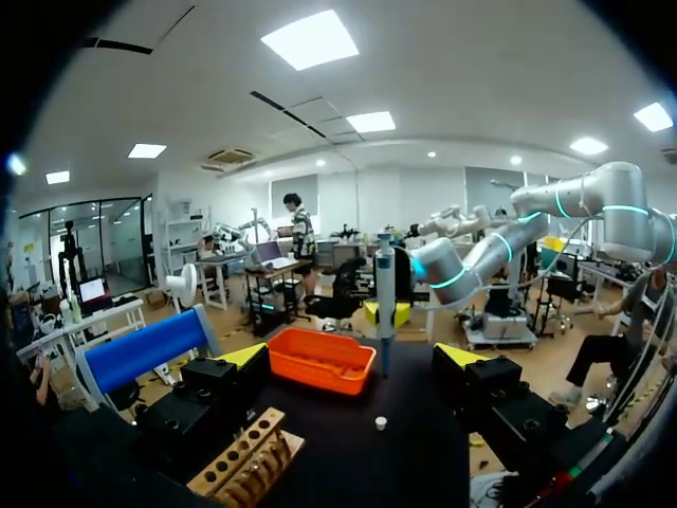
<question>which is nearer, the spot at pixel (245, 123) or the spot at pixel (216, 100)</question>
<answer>I'd say the spot at pixel (216, 100).</answer>
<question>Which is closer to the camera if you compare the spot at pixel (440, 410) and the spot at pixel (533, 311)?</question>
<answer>The spot at pixel (440, 410) is in front.</answer>
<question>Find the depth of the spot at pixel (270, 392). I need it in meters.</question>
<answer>Estimated at 0.49 metres.</answer>
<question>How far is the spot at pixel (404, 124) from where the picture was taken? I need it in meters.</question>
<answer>The spot at pixel (404, 124) sits about 2.78 metres away.</answer>
